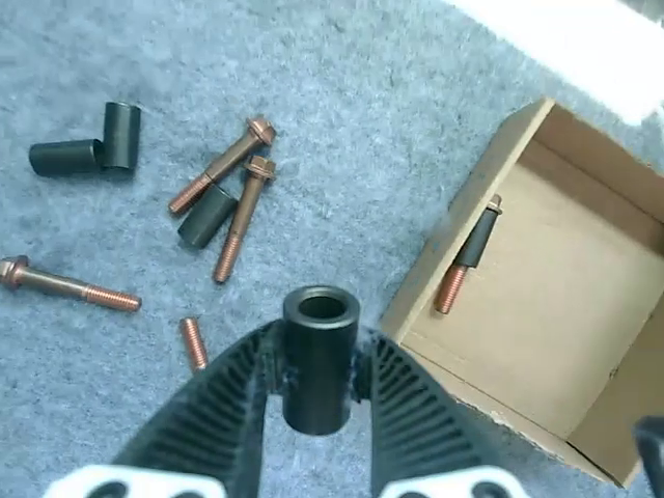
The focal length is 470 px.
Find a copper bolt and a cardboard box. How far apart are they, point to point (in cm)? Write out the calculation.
Copper bolt: pixel (259, 134), depth ≈ 25.6 cm
Cardboard box: pixel (550, 341), depth ≈ 29.1 cm
Offset across the image ≈ 21.1 cm
Depth offset = 29.1 − 25.6 = 3.5 cm
Distance = √(offset across the image² + depth offset²) = √(21.1² + 3.5²) = 21.4 cm
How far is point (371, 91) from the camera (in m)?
0.275
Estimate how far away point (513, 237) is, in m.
0.285
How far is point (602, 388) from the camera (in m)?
0.295
